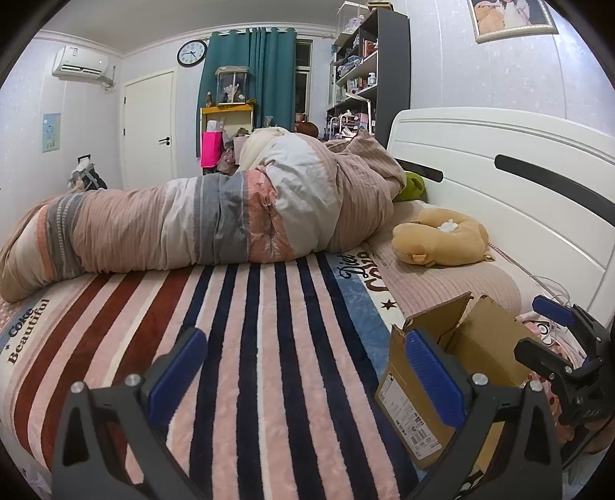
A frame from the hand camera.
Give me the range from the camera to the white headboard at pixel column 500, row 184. About 22.7 inches
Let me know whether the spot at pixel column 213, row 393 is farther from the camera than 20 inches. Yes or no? No
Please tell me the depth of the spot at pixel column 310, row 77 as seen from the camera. About 91.2 inches
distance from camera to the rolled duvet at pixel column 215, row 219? About 22.9 inches
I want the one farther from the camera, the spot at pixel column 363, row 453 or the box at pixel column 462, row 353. The box at pixel column 462, row 353
